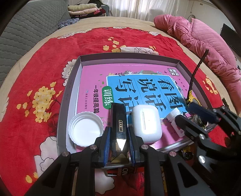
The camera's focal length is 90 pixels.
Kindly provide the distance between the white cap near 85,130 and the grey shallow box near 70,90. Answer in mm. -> approx. 78 millimeters
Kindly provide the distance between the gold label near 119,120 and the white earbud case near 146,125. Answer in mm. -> approx. 36 millimeters
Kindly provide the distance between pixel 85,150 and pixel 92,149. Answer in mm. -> approx. 7 millimeters
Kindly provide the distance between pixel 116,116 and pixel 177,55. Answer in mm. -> approx. 411 millimeters
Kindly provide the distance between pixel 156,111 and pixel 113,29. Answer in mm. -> approx. 517 millimeters
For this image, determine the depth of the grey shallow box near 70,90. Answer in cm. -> approx. 14.7 centimeters
